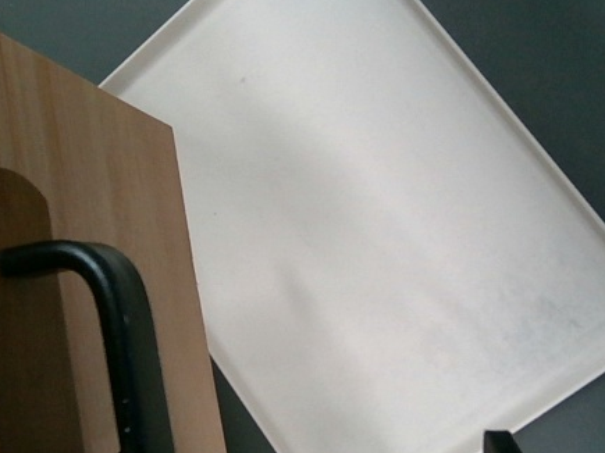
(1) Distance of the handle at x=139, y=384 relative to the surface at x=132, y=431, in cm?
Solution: approx 1.0 centimeters
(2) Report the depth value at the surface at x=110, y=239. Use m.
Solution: It's about 0.185 meters away.
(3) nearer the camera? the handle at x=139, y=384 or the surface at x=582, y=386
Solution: The handle at x=139, y=384, I think.
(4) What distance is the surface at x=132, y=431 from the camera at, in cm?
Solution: That's 11.5 centimeters.
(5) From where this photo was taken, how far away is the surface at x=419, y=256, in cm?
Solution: I'd estimate 36.1 centimeters.
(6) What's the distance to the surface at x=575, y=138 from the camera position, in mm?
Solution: Somewhere near 336 millimeters.
